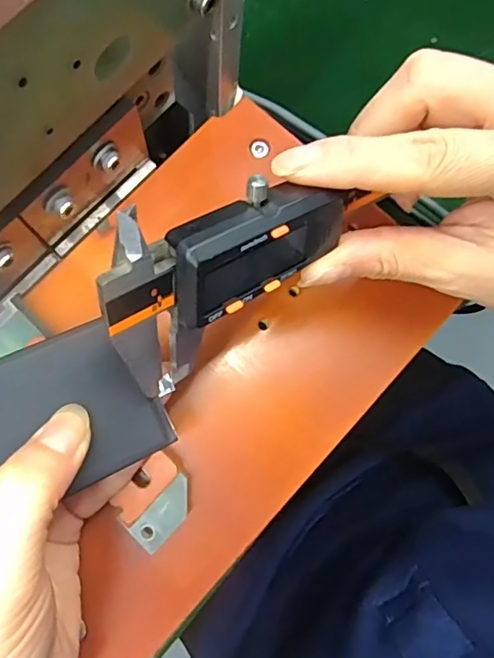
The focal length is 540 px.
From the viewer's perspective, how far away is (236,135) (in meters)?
0.246

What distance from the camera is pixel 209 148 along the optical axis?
0.803 ft

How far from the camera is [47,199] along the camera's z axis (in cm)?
19.7

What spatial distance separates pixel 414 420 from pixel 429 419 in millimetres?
13

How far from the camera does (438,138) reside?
0.155m

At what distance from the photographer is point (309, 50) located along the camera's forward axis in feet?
1.259

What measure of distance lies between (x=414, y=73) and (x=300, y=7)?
10.86 inches

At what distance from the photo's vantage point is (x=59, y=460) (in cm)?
15.3

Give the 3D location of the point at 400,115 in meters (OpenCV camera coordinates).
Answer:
(0.047, -0.066, 0.167)

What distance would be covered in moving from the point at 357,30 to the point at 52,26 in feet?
1.048

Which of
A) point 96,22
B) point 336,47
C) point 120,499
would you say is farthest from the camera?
point 336,47

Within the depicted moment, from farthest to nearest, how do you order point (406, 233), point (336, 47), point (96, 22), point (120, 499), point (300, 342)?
point (336, 47), point (300, 342), point (120, 499), point (406, 233), point (96, 22)

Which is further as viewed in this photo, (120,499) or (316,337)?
(316,337)

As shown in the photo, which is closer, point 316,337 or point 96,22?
point 96,22

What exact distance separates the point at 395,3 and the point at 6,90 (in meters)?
0.354

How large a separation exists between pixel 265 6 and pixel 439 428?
0.366 m

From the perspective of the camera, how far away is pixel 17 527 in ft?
0.468

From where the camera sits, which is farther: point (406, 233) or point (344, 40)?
point (344, 40)

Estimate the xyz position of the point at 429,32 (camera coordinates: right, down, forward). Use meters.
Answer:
(0.131, -0.215, 0.389)

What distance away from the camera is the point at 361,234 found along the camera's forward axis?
0.585 feet

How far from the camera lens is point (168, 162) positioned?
242mm

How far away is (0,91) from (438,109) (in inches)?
4.96

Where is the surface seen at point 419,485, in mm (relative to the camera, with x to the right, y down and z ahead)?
(121, 110, 395)
